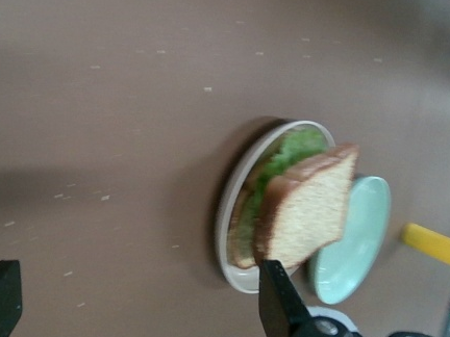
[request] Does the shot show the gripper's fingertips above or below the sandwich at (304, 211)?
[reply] below
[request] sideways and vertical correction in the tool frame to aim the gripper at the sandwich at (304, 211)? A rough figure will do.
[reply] 14 cm to the right / 5 cm down
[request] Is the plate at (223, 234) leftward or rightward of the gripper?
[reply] right
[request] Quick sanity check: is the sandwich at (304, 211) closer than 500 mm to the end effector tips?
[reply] yes
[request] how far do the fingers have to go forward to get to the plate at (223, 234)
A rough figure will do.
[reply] 22 cm
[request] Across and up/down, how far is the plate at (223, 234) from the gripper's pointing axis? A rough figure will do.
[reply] 6 cm to the right / 7 cm down
